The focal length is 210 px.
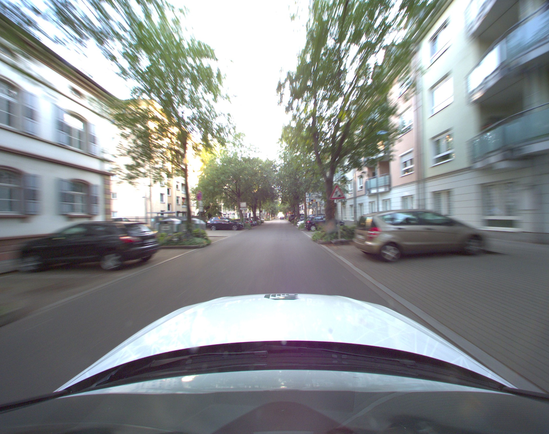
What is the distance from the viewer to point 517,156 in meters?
7.19

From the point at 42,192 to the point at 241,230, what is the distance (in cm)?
1804

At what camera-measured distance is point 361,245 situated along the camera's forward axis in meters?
6.82

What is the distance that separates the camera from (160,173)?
13811 mm

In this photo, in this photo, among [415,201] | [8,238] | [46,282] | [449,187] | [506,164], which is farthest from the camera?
[415,201]

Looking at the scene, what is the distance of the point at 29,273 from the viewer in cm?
653

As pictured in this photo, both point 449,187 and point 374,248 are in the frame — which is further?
point 449,187

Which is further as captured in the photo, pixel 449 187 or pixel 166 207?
pixel 166 207

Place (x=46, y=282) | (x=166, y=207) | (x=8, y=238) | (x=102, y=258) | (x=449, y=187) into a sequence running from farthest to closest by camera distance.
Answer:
1. (x=166, y=207)
2. (x=449, y=187)
3. (x=8, y=238)
4. (x=102, y=258)
5. (x=46, y=282)

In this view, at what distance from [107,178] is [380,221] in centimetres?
1592

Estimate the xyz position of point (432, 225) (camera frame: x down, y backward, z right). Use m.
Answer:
(0.29, -6.35, 4.78)

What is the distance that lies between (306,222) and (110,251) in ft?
53.5

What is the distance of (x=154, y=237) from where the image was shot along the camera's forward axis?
7.59m

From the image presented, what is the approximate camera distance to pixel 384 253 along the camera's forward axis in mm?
6302

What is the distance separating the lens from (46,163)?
9.84 meters

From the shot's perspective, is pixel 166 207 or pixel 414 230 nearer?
pixel 414 230

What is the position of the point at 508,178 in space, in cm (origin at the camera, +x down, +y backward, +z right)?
(-142, -798, 893)

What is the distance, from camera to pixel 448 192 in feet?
36.2

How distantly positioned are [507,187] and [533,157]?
1528 mm

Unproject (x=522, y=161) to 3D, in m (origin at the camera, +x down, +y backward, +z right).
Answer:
(-1.91, -7.28, 8.65)

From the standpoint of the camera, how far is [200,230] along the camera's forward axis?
13.0 metres

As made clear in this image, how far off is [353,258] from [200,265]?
519 centimetres

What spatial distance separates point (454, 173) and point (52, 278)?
53.9 ft
